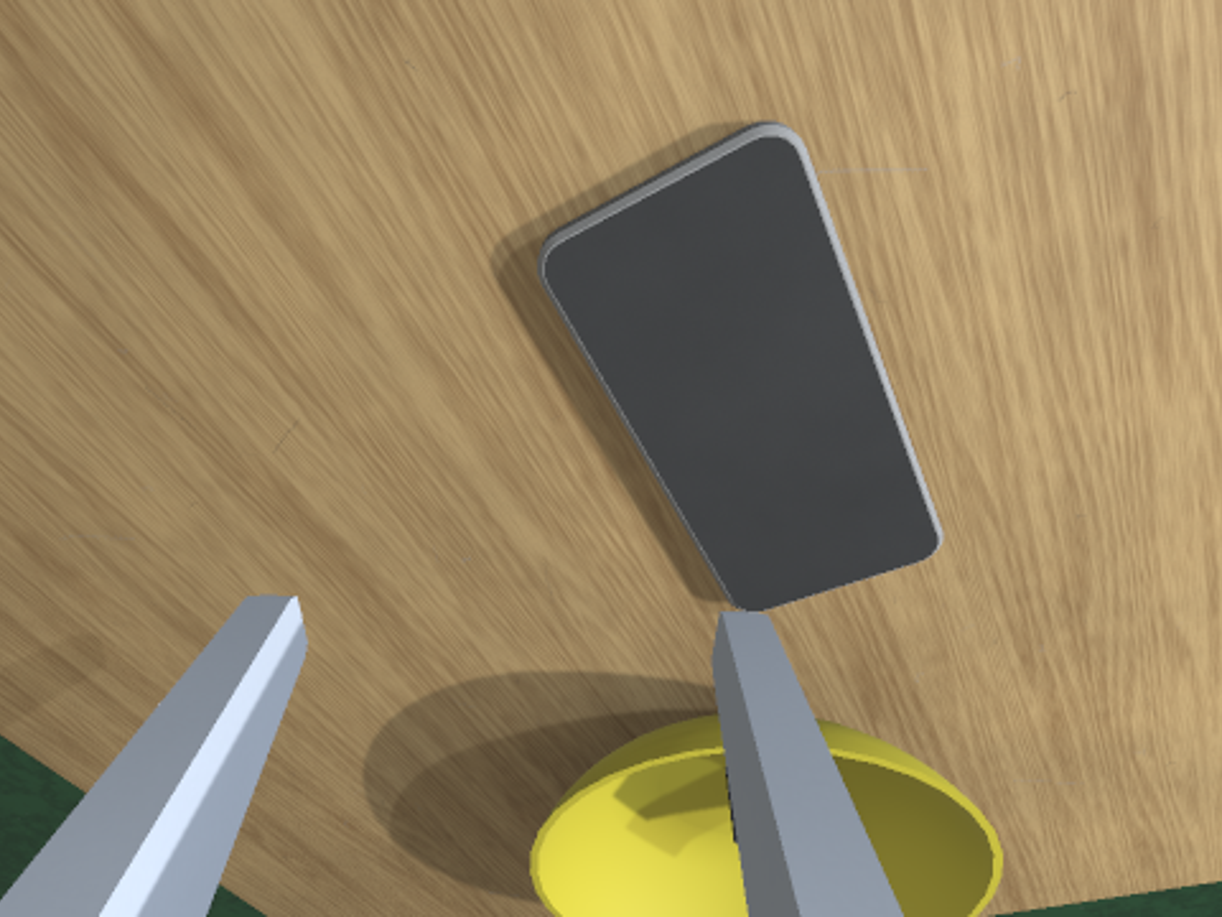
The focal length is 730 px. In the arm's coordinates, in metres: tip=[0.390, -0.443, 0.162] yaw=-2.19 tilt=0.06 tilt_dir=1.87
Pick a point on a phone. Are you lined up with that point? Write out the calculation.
Phone: pixel (747, 370)
Going straight down, the gripper lands at: (561, 326)
Offset right in the image ≈ 0.050 m
Offset up in the image ≈ -0.008 m
Image right, in the arm's axes = (cos(yaw), sin(yaw)) = (cos(-2.19), sin(-2.19)) = (-0.580, -0.814)
Image up, in the arm's axes = (-sin(yaw), cos(yaw)) = (0.814, -0.580)
Move = offset right · image right + offset up · image up = 0.050 · (-0.580, -0.814) + (-0.008) · (0.814, -0.580) = (-0.036, -0.036) m
Target = tip + move = (0.390, -0.443) + (-0.036, -0.036) = (0.354, -0.479) m
Length of the move = √((-0.036)² + (-0.036)²) = 0.051 m
Lined up (within 0.02 m)? 0.051 ≥ 0.02, so no
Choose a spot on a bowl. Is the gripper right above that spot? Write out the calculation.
Bowl: pixel (693, 859)
Going straight down, the gripper lands at: (561, 326)
Offset right in the image ≈ 0.064 m
Offset up in the image ≈ -0.257 m
Image right, in the arm's axes = (cos(yaw), sin(yaw)) = (cos(-2.19), sin(-2.19)) = (-0.580, -0.814)
Image up, in the arm's axes = (-sin(yaw), cos(yaw)) = (0.814, -0.580)
Move = offset right · image right + offset up · image up = 0.064 · (-0.580, -0.814) + (-0.257) · (0.814, -0.580) = (-0.246, 0.097) m
Target = tip + move = (0.390, -0.443) + (-0.246, 0.097) = (0.144, -0.346) m
Length of the move = √((-0.246)² + 0.097²) = 0.264 m
Lined up (within 0.02 m)? 0.264 ≥ 0.02, so no
